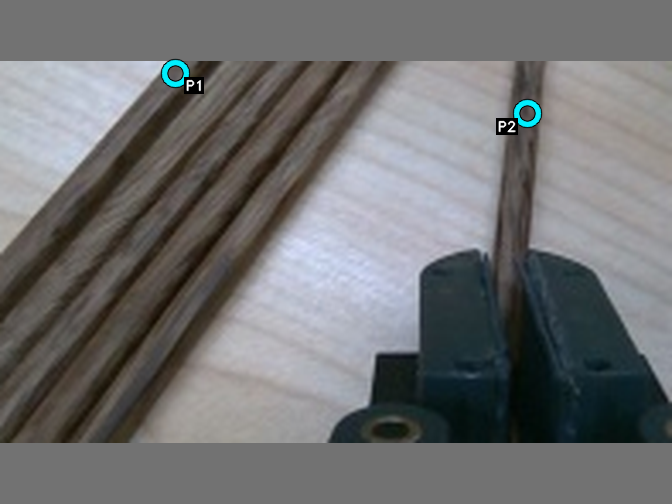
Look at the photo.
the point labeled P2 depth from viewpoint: 12.7 cm
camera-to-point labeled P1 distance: 13.5 cm
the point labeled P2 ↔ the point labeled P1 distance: 6.2 cm
